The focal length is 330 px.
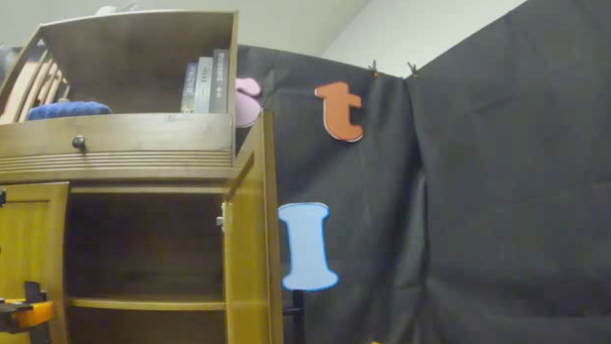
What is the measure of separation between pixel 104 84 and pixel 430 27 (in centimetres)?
152.8

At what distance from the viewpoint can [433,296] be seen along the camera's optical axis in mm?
919

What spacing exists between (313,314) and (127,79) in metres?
1.030

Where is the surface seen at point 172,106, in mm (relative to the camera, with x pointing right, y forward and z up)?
(-425, 959, 257)

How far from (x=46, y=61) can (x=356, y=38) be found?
2041 mm

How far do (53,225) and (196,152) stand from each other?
0.290 meters

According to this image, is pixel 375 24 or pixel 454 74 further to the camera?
pixel 375 24

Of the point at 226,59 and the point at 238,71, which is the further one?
the point at 238,71

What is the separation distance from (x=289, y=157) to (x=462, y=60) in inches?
32.56

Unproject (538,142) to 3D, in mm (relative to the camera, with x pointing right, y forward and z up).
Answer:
(677, 743, 130)

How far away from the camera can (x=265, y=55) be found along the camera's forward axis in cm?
116.0

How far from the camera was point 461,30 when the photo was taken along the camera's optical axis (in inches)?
47.85

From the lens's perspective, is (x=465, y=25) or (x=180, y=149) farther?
(x=465, y=25)

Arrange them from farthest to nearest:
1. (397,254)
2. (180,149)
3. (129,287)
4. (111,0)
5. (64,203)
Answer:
(111,0)
(397,254)
(129,287)
(180,149)
(64,203)

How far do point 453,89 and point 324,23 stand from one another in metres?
1.899

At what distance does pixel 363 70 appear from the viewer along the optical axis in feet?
4.442

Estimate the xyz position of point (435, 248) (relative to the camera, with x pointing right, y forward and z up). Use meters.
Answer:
(0.449, 0.989, -0.278)

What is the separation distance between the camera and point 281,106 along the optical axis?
3.557ft

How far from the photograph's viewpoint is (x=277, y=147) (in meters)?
1.015

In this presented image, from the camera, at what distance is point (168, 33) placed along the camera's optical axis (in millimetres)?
758

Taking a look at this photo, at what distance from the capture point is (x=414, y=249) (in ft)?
3.293

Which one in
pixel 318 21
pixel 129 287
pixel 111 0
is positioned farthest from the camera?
pixel 318 21

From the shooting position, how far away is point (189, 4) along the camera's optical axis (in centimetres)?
210.4
